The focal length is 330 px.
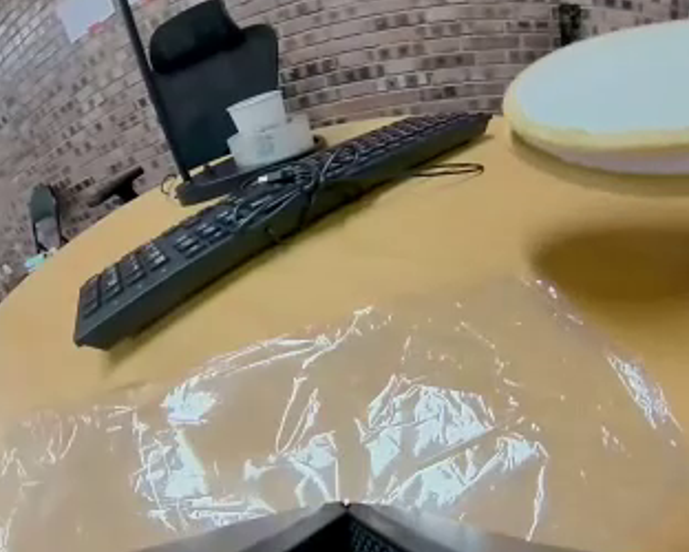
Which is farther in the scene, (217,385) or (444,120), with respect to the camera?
(444,120)

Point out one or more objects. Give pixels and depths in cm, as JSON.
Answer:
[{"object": "black office chair", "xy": [215, 62], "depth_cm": 104.8}]

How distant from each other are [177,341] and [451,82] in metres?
1.53

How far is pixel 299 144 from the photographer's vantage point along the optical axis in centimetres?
43.5

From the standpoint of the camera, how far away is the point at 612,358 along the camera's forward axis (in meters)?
0.13

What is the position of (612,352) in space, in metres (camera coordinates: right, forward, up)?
(0.126, 0.129, -0.030)

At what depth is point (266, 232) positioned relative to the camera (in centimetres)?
24.7

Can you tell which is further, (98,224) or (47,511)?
(98,224)

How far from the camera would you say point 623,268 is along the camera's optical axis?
0.17m

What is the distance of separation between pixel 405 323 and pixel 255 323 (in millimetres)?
89

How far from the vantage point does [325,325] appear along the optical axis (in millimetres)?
180

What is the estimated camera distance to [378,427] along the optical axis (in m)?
0.12

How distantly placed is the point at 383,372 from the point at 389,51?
150.3cm

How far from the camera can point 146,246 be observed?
277 millimetres

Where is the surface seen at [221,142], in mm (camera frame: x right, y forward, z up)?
(-430, 1159, 488)

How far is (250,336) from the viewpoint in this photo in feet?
0.61

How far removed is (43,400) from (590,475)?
1.086ft

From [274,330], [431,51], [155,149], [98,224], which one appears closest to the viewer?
[274,330]
